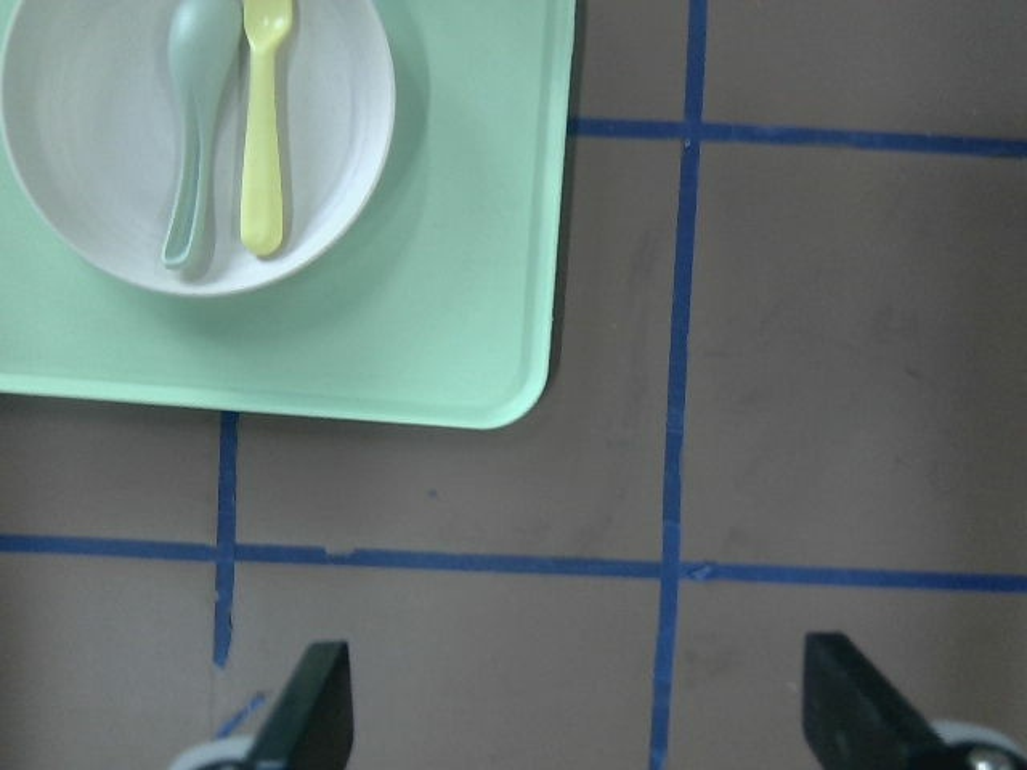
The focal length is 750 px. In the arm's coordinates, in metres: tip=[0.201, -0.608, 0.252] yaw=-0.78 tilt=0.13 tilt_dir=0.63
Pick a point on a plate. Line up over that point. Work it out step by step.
Plate: pixel (87, 100)
Spot straight below the gripper: (534, 504)
Error right in the picture ≈ -0.229 m
Error up in the picture ≈ 0.220 m
Picture right, in the arm's axes = (cos(yaw), sin(yaw)) = (cos(-0.78), sin(-0.78)) = (0.711, -0.703)
Picture up, in the arm's axes = (-sin(yaw), cos(yaw)) = (0.703, 0.711)
Move = error right × picture right + error up × picture up = -0.229 × (0.711, -0.703) + 0.220 × (0.703, 0.711) = (-0.008, 0.317) m
Goal = tip + move = (0.201, -0.608) + (-0.008, 0.317) = (0.193, -0.291) m
Length of the move = √((-0.008)² + 0.317²) = 0.317 m
Already lined up (within 0.02 m)? 0.317 ≥ 0.02, so no
